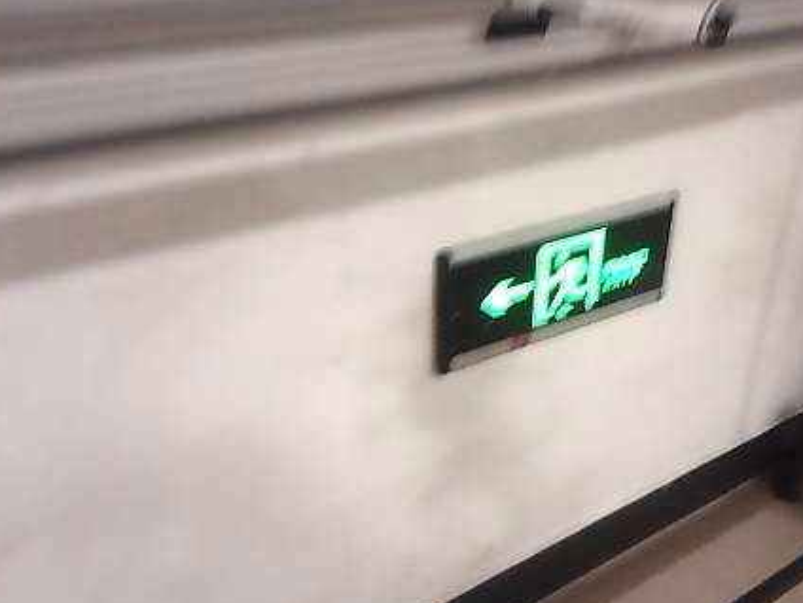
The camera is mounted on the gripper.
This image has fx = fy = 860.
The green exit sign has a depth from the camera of 1007 mm.
